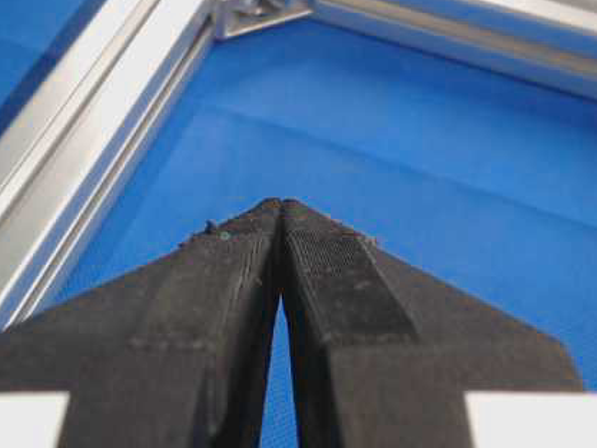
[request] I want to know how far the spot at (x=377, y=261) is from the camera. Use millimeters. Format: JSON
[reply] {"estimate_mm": 114}
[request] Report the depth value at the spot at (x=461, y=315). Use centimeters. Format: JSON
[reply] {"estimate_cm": 9.0}
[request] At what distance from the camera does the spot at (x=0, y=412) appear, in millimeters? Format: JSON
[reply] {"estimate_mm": 72}
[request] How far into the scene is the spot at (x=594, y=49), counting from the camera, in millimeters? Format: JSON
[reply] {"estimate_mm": 311}
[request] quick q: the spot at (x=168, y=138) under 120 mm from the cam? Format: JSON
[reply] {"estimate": false}
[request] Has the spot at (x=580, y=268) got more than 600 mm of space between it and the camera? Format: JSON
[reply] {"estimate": false}
